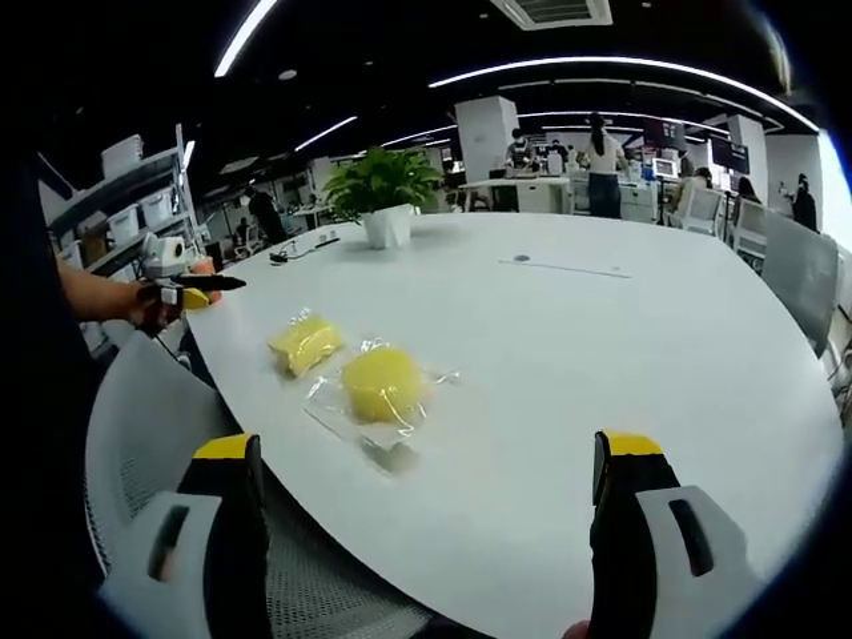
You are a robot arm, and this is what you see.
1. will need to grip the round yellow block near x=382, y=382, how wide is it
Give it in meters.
0.079 meters
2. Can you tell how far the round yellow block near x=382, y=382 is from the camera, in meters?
0.257 meters
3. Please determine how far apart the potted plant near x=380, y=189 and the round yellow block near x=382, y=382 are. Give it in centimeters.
66.2 centimeters
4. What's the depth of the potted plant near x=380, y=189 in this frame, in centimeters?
75.3 centimeters
